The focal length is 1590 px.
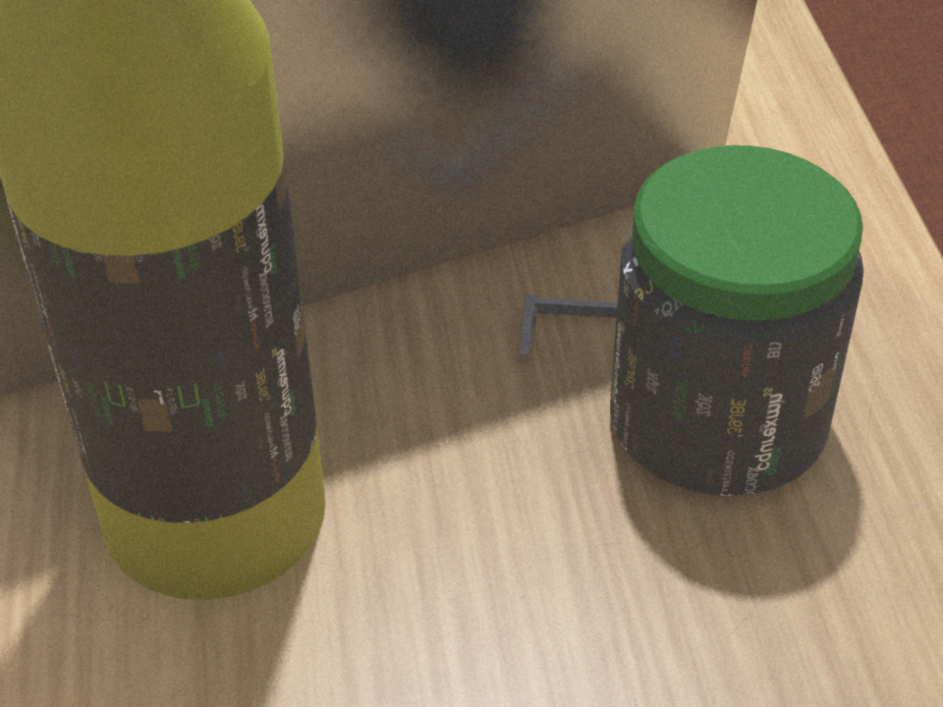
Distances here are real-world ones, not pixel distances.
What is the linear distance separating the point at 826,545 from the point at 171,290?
0.786ft

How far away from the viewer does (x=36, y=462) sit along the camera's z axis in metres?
0.559

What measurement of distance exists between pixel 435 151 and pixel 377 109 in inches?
1.41

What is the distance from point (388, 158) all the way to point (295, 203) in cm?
3.7

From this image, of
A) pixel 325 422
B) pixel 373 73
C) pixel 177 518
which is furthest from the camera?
pixel 325 422

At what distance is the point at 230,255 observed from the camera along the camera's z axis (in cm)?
42.2

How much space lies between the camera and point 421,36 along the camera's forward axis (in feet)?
1.742

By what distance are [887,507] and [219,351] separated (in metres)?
0.239

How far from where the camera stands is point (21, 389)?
580mm

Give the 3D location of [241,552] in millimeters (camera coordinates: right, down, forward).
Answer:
(-73, 63, 503)

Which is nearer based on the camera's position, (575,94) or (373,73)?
(373,73)

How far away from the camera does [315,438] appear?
1.689 feet

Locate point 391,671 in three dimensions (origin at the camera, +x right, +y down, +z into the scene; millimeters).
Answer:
(-25, 99, 496)

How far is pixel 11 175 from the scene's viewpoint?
1.332 ft

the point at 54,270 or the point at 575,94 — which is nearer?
the point at 54,270

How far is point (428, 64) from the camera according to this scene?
0.542m

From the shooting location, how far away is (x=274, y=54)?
1.674 feet

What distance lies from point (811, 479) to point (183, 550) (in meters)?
0.215

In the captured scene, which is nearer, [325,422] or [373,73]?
[373,73]

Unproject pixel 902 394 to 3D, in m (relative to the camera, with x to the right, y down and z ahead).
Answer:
(0.156, 0.015, 0.577)

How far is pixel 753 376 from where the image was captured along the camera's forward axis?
1.624 ft

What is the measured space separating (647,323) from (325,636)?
0.143m

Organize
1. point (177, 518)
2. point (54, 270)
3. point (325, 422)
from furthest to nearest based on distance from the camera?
point (325, 422) → point (177, 518) → point (54, 270)
